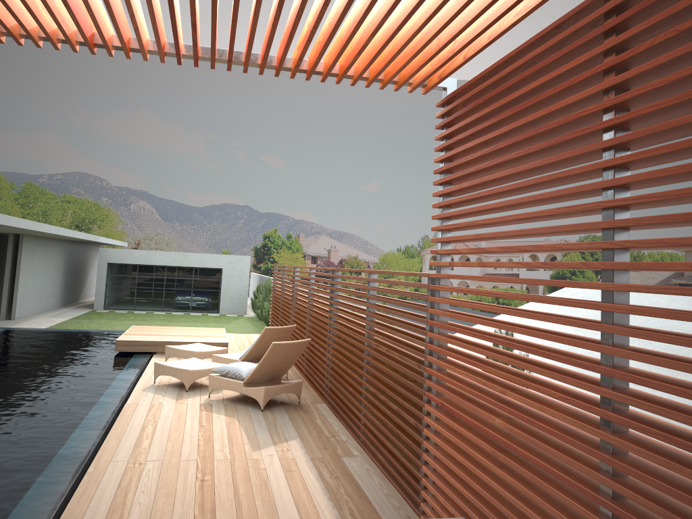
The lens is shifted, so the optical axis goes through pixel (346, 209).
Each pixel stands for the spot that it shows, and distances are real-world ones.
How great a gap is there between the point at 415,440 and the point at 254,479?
137 cm

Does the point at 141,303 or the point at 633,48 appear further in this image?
the point at 141,303

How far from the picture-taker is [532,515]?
9.36 ft

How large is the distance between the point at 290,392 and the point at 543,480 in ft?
16.5

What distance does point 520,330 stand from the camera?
309 cm

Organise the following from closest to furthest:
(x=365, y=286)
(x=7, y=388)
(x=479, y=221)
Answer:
(x=479, y=221) → (x=365, y=286) → (x=7, y=388)

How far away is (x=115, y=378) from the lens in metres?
8.60

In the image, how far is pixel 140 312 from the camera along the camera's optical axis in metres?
26.5

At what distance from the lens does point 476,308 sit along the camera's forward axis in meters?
3.60

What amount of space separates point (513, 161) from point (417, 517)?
2655 mm

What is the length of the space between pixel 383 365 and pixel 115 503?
239 centimetres

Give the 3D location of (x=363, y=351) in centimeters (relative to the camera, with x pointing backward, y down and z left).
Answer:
(-631, 150, -19)

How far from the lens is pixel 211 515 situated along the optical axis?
4119 mm

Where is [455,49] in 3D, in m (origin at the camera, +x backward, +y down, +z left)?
(-3.63, -0.97, -0.66)

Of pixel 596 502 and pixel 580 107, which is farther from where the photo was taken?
pixel 580 107

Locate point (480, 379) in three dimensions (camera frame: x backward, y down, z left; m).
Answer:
(-3.48, 0.99, -0.79)

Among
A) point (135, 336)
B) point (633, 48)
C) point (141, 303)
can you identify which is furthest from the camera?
point (141, 303)

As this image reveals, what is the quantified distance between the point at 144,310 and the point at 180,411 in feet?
71.6

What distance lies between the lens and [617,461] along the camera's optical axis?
2314 millimetres

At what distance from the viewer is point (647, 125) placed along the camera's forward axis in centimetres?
247

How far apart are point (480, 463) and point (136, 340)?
8.64m

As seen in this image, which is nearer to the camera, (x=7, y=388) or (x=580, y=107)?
(x=580, y=107)

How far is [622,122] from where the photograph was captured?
8.02 ft
